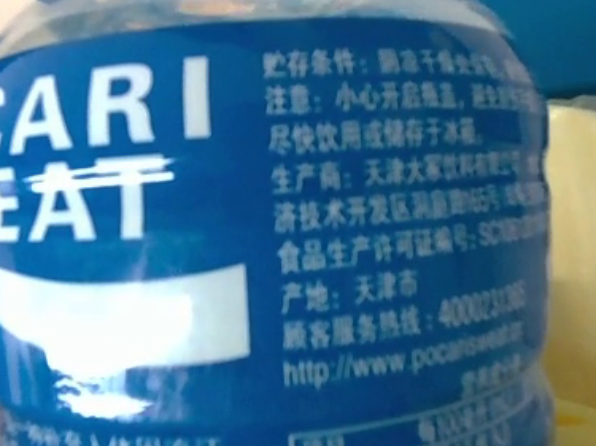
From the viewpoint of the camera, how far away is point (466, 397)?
0.194 ft

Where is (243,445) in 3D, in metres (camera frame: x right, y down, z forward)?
(-0.004, 0.018, 0.052)

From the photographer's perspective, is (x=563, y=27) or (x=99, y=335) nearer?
(x=99, y=335)

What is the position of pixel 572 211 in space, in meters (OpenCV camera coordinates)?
(0.127, -0.005, 0.293)

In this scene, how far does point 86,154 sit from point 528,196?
0.150 ft

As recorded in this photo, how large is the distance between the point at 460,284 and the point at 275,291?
18 millimetres

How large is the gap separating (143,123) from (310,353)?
0.079 ft

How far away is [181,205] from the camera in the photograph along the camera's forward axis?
5.3 centimetres

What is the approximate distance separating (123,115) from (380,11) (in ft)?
0.086

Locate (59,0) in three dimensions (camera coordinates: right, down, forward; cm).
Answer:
(-2.5, -2.4, 6.4)

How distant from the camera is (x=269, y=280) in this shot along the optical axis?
5.3 cm

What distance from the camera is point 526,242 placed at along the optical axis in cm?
6.7

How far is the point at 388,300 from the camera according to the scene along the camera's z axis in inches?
2.17

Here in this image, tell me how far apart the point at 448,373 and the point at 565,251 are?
0.286 m

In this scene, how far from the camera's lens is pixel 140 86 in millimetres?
54

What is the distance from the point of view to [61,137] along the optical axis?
0.181 ft

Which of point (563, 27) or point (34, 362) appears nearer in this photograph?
point (34, 362)

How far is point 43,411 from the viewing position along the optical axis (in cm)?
5.7

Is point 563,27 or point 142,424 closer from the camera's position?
point 142,424

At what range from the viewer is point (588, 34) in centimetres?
29.2
